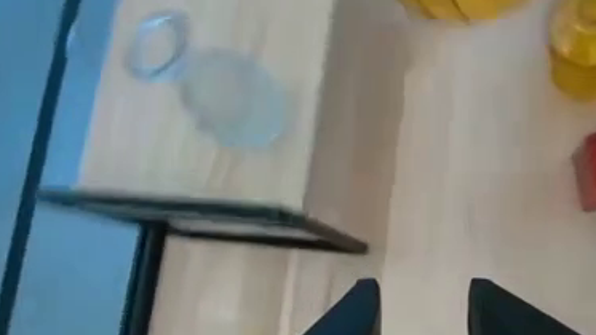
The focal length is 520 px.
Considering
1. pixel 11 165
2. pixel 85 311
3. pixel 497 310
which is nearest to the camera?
pixel 497 310

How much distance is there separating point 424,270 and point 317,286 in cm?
10.3

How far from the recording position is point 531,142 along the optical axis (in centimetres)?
43.5

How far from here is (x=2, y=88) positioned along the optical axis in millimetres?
2080

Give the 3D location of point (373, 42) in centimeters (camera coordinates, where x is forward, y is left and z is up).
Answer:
(52.9, -7.8, 12.6)

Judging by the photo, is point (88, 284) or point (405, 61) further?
point (88, 284)

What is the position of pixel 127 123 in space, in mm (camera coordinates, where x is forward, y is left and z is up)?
(428, 130, 33)

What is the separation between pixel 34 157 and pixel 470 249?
1811mm

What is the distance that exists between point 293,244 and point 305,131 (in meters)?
0.173

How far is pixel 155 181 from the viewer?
0.400 m

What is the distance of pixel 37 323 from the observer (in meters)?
1.700

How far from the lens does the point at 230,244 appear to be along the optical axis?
53.0cm

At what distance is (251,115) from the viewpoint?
33.5cm

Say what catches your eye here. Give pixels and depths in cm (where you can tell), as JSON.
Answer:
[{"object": "clear vase", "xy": [226, 85]}, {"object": "shelf", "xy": [203, 157], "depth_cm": 38.9}]

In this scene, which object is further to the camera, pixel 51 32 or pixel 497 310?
pixel 51 32

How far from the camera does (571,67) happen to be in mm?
380

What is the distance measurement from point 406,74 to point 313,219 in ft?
0.705

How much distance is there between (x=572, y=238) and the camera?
1.309 feet
